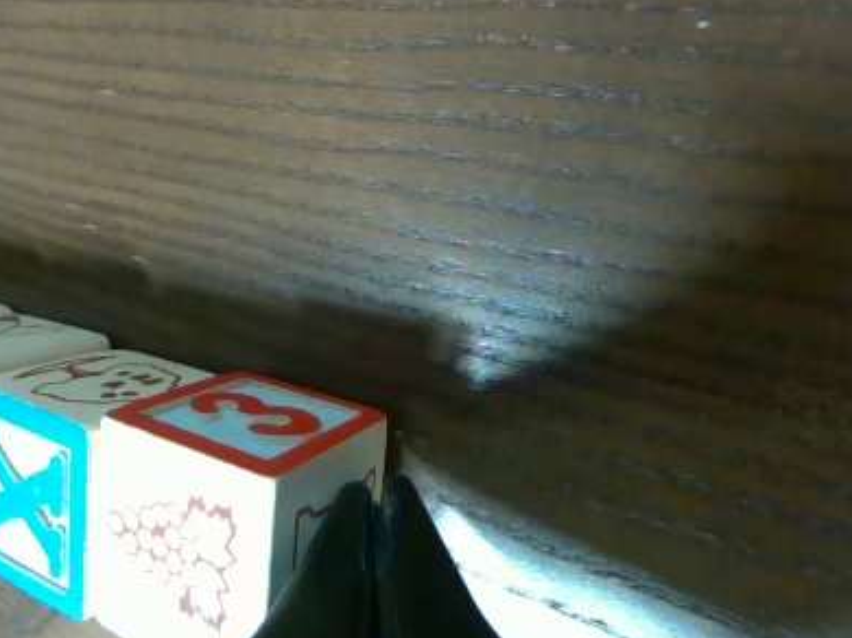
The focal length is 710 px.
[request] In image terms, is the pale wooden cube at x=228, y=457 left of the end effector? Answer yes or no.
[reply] Yes
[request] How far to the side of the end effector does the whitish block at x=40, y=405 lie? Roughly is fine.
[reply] Left: 4 cm
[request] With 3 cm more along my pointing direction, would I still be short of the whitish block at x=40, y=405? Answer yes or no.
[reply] No
